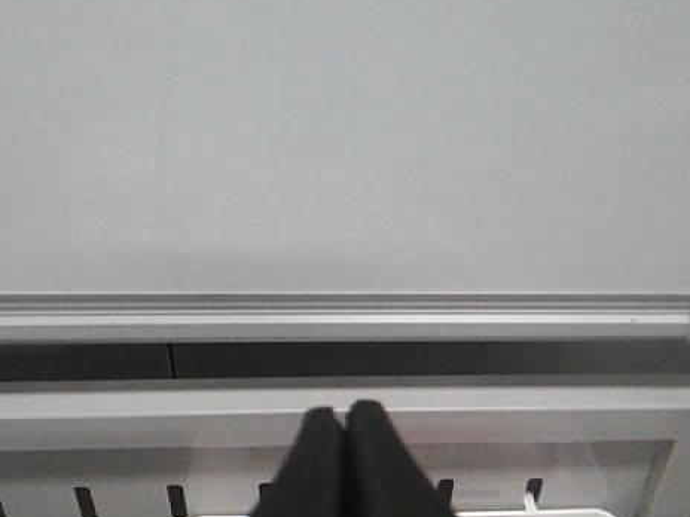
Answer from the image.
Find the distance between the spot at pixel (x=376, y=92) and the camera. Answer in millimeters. 221 mm from the camera.
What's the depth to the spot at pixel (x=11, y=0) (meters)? Around 0.201 m.
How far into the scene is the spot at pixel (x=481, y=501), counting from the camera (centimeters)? Maybe 33.7 cm.
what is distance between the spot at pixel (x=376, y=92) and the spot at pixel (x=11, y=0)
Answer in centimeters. The distance is about 10.4 cm.
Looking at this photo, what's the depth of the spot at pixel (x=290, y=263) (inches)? That's 9.9 in.
